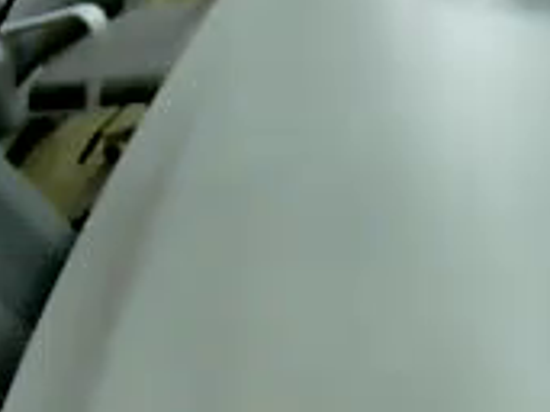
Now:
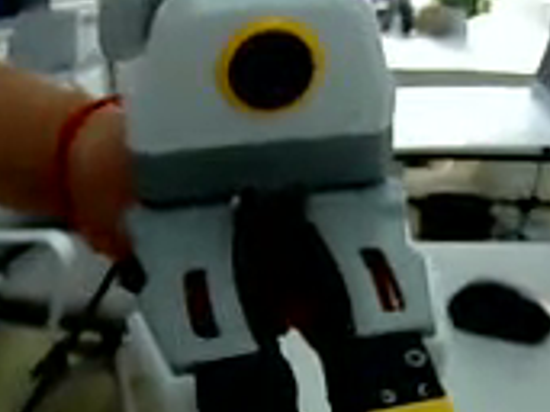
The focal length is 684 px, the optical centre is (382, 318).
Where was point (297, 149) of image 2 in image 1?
moved
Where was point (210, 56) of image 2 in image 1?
moved
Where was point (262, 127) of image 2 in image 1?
moved
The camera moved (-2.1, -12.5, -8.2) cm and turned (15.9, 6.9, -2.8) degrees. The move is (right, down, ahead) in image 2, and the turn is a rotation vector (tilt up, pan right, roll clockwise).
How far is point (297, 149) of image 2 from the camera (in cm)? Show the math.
In image 1: it moved, so can't triangulate
Depth by eye ≈ 19.0 cm
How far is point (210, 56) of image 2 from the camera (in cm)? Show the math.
In image 1: it moved, so can't triangulate
Depth by eye ≈ 16.5 cm
